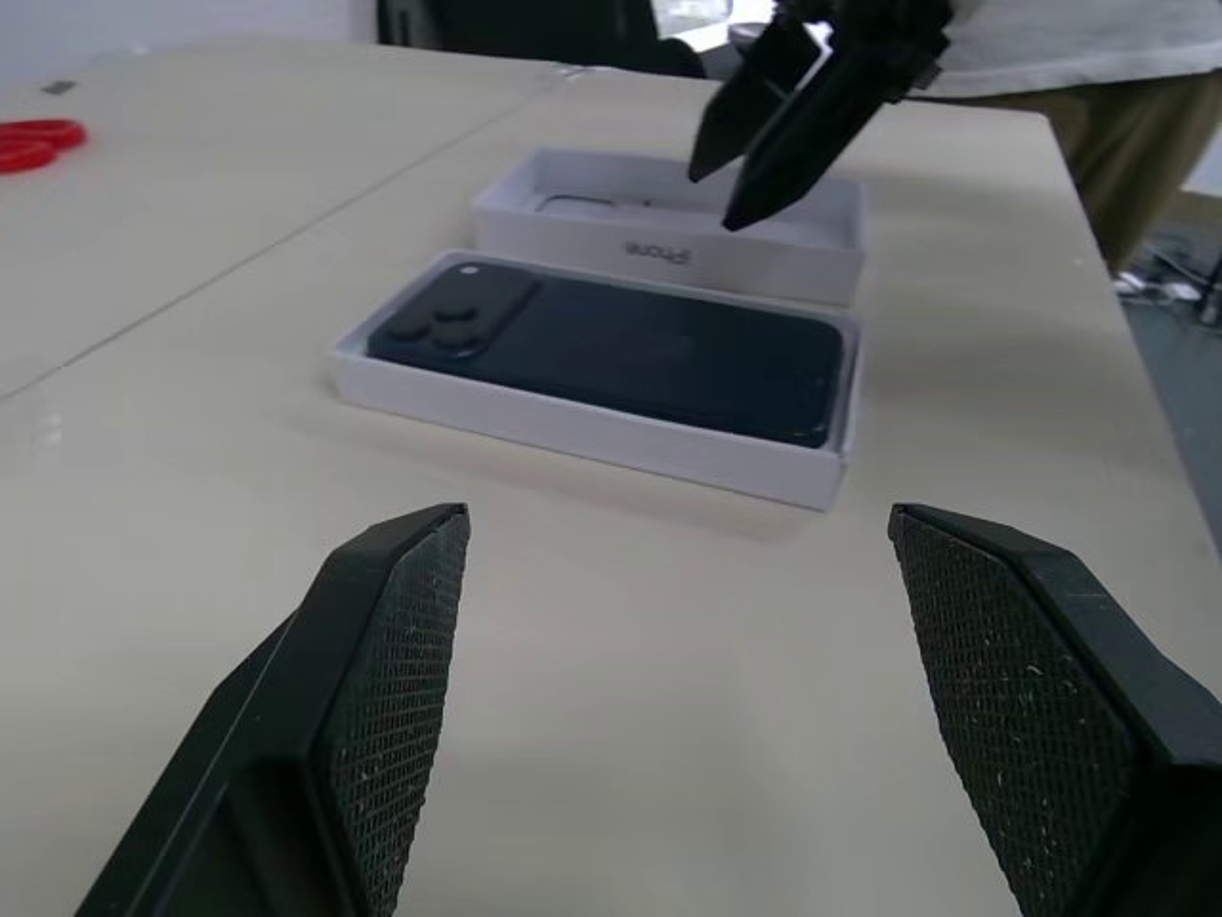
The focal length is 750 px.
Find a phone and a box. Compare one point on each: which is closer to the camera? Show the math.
Phone: at (516, 319), depth ≈ 27.8 cm
Box: at (604, 199), depth ≈ 42.3 cm
Depths: 27.8 < 42.3
Closer to the camera: phone
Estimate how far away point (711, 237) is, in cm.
33.5
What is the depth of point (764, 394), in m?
0.243
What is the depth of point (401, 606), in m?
0.076
